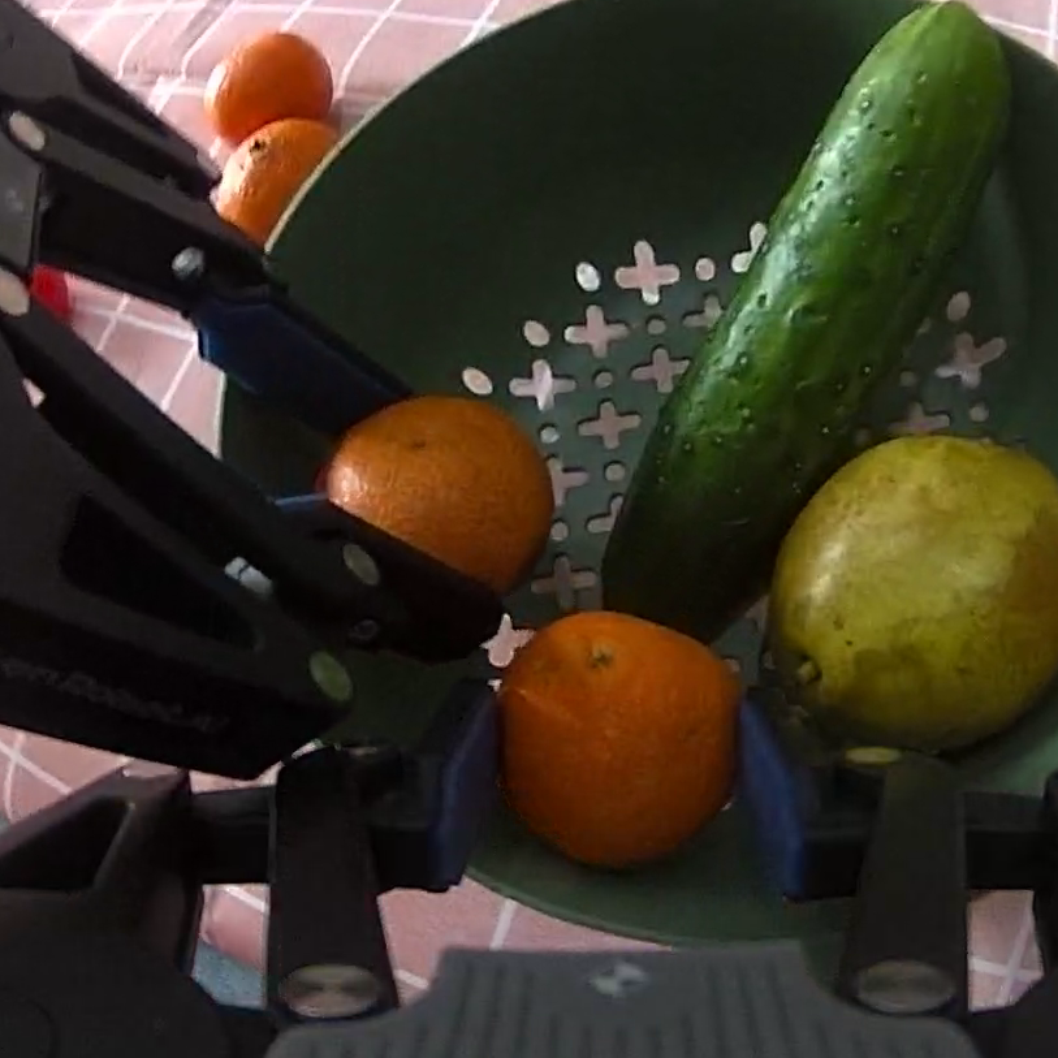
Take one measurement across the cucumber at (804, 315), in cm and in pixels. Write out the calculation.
Real span ≈ 3.5 cm
Opposite edges: (742, 280), (893, 366)
Span in the image = √((893 − 742)² + (366 − 280)²) = 174 px
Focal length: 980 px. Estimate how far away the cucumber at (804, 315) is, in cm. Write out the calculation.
Depth = focal length × real span ÷ span in the image = 980 × 3.5 ÷ 174 = 19.7 cm
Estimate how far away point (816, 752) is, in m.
0.108
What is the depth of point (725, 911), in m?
0.131
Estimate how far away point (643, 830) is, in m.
0.135
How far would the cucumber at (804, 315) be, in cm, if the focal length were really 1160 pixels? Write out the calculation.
Depth = focal length × real span ÷ span in the image = 1160 × 3.5 ÷ 174 = 23.3 cm
